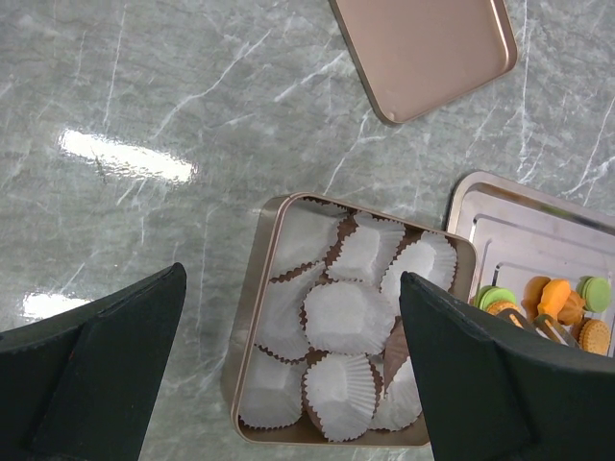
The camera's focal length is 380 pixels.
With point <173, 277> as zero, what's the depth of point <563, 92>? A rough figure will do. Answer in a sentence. Depth-wise, point <563, 92> exceeds point <173, 277> by 30 centimeters.
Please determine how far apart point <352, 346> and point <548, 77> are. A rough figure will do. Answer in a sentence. The Euclidean distance from point <352, 346> to point <548, 77> measures 38 centimeters.
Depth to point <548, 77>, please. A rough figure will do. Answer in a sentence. Point <548, 77> is at a depth of 43 centimeters.
